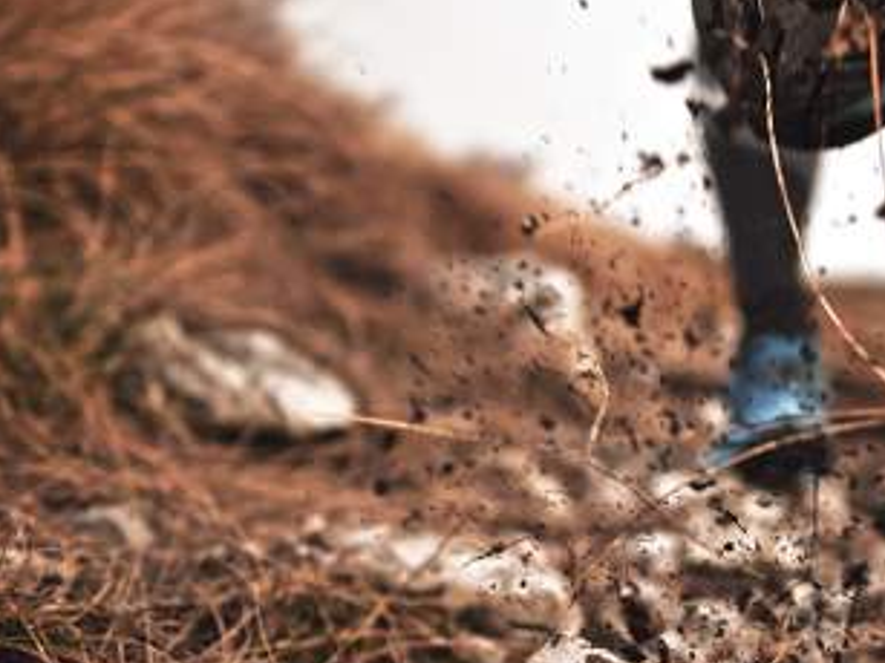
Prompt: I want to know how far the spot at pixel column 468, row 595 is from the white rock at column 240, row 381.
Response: Roughly 41.8 cm in a straight line.

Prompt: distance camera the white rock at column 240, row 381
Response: Approximately 128.1 cm.

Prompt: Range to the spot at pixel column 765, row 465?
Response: About 100.8 cm.

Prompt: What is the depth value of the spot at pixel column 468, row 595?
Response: 97.6 cm, roughly.

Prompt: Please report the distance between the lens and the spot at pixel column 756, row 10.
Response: Approximately 77.8 cm.

